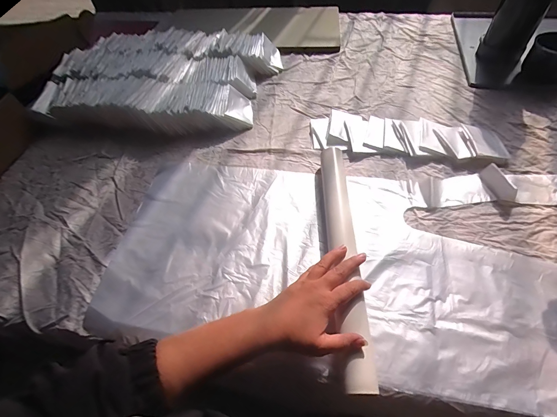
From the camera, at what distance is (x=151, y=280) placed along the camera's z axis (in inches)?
16.72

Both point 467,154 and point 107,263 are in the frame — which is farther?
point 467,154

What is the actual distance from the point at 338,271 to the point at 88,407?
0.891 ft

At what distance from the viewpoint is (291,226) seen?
18.40 inches

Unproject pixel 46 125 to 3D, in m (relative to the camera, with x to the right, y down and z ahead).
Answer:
(-0.457, -0.163, 0.582)

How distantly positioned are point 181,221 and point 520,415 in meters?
0.494

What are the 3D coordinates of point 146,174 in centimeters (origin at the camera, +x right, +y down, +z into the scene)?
(-24.5, -6.3, 55.0)

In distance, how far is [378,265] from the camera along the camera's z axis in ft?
1.393

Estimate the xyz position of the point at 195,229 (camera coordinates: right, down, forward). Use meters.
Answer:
(-0.133, 0.035, 0.475)

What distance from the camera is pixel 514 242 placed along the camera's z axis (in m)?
0.428

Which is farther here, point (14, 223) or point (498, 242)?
point (14, 223)

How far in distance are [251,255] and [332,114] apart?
334mm

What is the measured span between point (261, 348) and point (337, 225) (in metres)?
0.206

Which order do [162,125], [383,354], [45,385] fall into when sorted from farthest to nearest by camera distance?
1. [162,125]
2. [383,354]
3. [45,385]

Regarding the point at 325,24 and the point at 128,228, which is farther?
the point at 325,24

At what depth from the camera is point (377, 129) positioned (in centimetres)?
56.6

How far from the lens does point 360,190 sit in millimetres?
490

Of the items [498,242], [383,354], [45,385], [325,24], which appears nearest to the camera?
[45,385]

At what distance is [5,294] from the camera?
42.9cm

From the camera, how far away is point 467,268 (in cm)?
40.9

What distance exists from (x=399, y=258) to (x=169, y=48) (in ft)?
2.157

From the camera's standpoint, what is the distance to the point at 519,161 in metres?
0.509

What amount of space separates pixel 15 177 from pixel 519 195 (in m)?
0.872
